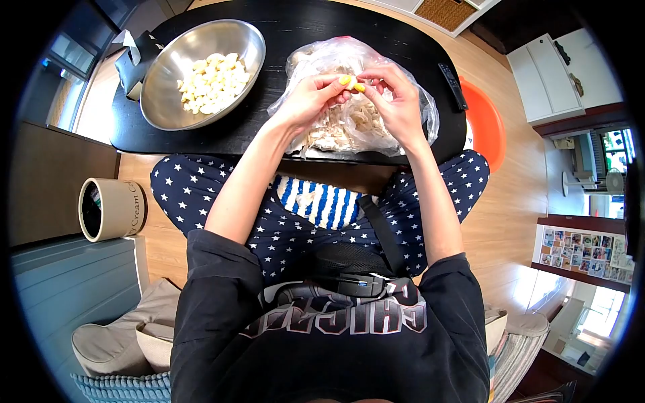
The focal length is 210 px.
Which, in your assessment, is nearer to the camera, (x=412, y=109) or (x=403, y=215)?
(x=412, y=109)

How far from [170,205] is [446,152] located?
572 mm

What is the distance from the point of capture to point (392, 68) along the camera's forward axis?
215mm

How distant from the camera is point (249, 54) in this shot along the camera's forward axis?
285mm

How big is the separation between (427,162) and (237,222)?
281 mm

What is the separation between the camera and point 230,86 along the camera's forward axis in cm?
31.5

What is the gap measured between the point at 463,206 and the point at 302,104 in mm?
373

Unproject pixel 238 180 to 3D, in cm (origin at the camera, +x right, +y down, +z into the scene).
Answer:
(-11.7, -4.0, 26.1)

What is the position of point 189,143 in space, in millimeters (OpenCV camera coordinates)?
(-266, -130, 329)

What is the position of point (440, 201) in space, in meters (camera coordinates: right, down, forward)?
(0.170, -0.012, 0.271)

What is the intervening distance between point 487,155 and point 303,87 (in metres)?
0.730

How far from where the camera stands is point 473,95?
21.97 inches

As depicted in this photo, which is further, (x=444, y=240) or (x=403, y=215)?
(x=403, y=215)

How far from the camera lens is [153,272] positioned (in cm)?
68.4

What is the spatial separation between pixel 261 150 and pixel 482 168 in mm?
435

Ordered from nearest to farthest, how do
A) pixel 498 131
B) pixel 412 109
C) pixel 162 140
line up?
pixel 412 109 < pixel 162 140 < pixel 498 131

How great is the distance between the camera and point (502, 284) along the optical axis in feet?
3.175

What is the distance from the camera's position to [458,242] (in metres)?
0.273

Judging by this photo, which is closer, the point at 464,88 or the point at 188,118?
the point at 188,118

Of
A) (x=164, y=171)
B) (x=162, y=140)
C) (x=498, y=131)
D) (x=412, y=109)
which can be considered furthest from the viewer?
(x=498, y=131)

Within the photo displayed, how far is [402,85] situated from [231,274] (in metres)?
0.342

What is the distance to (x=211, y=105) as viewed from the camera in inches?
12.48

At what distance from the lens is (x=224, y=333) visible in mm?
194
